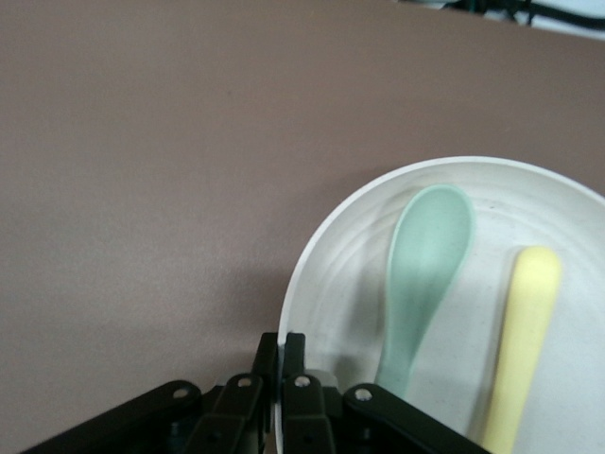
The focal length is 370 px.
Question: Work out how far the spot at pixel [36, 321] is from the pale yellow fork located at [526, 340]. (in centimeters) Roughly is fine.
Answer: about 24 cm

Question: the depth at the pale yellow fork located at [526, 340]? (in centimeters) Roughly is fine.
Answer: about 18 cm

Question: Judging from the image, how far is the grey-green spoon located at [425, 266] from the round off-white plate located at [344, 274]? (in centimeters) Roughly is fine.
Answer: about 4 cm

